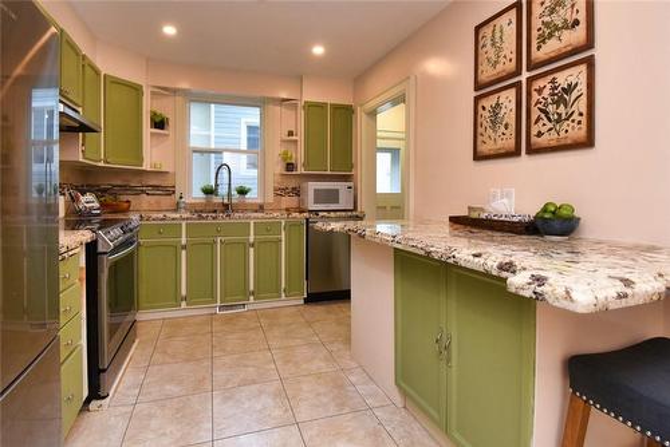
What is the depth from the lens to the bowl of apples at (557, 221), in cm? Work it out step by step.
Edges: (533, 219), (580, 219)
Physical size parallel to the image plane ≈ 20.5 cm
Apparent size = 580 - 533 = 47 px
Focal length ≈ 380 px
Distance = focal length · physical size / apparent size = 380 · 20.5 / 47 = 165.7 cm
